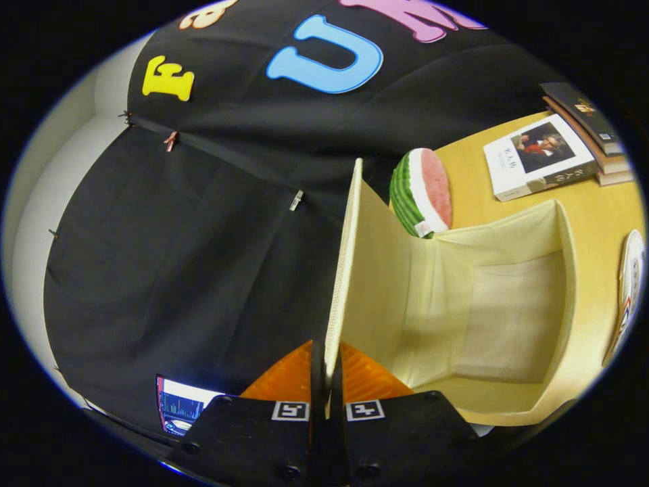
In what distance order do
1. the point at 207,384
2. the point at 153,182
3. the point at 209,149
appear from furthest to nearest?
the point at 209,149 → the point at 153,182 → the point at 207,384

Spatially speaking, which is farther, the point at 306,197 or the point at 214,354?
the point at 306,197

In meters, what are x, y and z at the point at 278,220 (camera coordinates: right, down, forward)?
(-0.216, -0.122, 1.014)

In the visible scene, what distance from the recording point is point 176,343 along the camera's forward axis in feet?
2.195

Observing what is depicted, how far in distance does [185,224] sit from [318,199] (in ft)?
2.127

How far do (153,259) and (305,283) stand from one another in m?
0.702

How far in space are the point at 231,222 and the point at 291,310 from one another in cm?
51.6

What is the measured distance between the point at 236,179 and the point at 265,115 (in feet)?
1.266

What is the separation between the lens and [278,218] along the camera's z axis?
1017 mm

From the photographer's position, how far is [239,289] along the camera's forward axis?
0.867 m

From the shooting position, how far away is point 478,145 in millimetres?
462

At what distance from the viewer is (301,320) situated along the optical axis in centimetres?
93.7

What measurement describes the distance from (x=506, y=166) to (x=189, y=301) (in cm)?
113.8

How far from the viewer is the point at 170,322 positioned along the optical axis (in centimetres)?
69.0

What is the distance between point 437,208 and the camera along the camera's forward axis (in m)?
0.455

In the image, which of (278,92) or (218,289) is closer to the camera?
(278,92)

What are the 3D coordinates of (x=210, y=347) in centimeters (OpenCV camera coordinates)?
(-47.5, 48.6, 73.4)

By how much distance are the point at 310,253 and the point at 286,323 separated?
0.384 meters

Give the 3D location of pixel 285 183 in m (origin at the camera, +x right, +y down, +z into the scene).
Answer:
(-0.192, -0.340, 1.051)

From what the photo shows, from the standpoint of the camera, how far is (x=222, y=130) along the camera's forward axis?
2.623 ft

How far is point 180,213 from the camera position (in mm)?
820

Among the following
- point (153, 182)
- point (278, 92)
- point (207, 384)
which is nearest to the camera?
point (278, 92)
